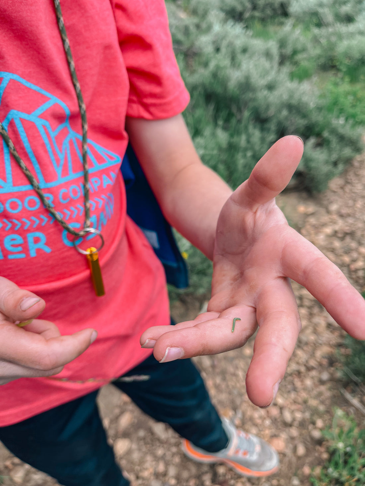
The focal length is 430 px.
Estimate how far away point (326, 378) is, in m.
0.951
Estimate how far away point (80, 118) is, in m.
0.484
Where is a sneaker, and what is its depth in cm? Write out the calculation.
Position in the image: (239, 453)
Edges: (182, 444), (278, 460)
Span in the image = sqrt((278 - 182)^2 + (460 - 444)^2) = 97 px
Real span ≈ 18.5 cm
Distance from the camera = focal length * real span / span in the image = 430 * 18.5 / 97 = 82.0 cm
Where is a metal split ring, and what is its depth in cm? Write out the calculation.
Position in the image: (88, 231)
Edges: (74, 246), (101, 234)
Span in the image = sqrt((101 - 74)^2 + (246 - 234)^2) = 30 px
Real span ≈ 3.3 cm
Distance from the camera = focal length * real span / span in the image = 430 * 3.3 / 30 = 47.3 cm
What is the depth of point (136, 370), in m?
0.591
